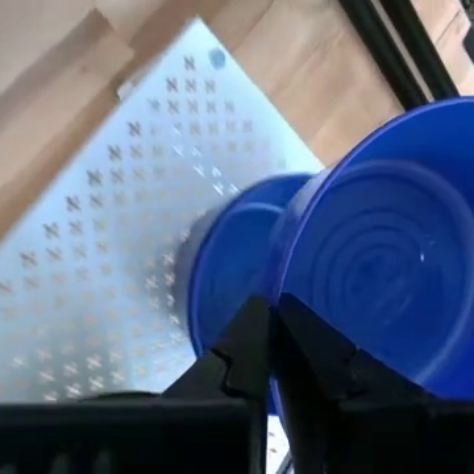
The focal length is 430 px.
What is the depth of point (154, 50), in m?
0.359
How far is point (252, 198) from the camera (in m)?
0.196
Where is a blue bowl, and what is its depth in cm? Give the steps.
Location: (223, 252)
Edges: (190, 338), (257, 184)
Apparent span = sqrt((257 - 190)**2 + (338 - 184)**2) = 168 px
Physical span ~ 7.5 cm
Distance from the camera = focal length * physical span / apparent span = 430 * 7.5 / 168 = 19.2 cm
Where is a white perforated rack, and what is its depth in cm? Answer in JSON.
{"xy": [57, 329], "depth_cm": 20.2}
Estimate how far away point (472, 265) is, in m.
0.165
